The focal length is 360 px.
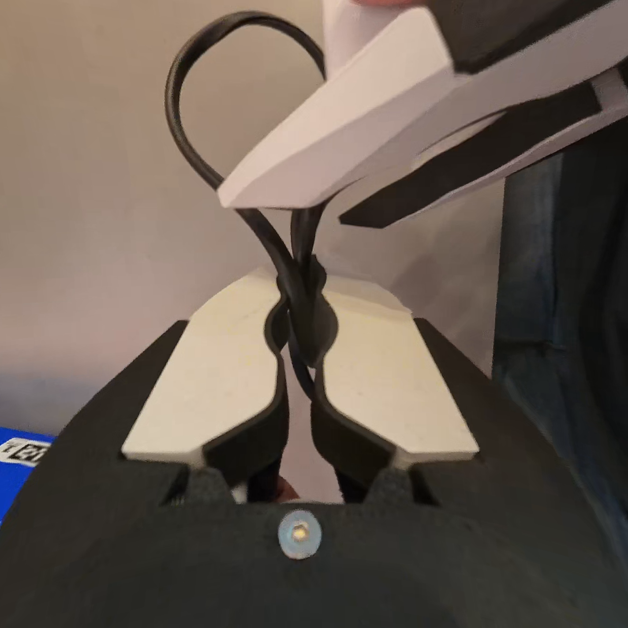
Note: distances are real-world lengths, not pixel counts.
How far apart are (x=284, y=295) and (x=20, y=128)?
0.292 m

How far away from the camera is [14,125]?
0.818 ft

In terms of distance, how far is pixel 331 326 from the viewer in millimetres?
94

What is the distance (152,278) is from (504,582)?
0.283 meters

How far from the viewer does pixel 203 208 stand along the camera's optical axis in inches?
10.51

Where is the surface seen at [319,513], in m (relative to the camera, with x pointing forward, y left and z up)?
(0.054, -0.001, -0.028)

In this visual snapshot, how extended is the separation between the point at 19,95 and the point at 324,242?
0.831 feet

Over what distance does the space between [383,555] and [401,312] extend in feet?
0.192

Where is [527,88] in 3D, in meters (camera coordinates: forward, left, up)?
(0.066, -0.040, 0.043)

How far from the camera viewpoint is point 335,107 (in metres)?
0.067

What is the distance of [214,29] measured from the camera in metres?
0.139

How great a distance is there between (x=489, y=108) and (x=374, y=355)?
0.185ft

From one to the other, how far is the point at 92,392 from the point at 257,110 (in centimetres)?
26.3

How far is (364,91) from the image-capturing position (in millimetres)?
63

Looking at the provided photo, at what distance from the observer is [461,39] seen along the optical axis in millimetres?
53

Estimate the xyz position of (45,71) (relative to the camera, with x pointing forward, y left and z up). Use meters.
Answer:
(0.242, 0.199, 0.181)

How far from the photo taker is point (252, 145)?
0.258 meters

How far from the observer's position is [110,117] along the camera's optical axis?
0.821ft
